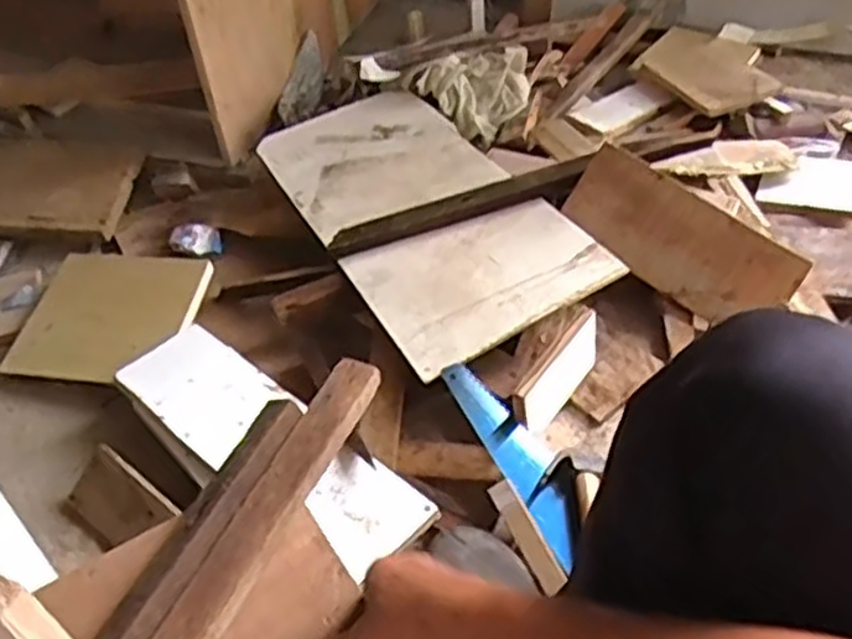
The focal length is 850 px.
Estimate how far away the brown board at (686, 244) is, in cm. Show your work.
Edge pixels: (578, 179), (784, 305)
Physical span ≈ 28.9 cm
Apparent span = √((784 − 578)² + (305 − 179)²) = 241 px
Depth = focal length × physical span ÷ apparent span = 850 × 28.9 ÷ 241 = 101.9 cm
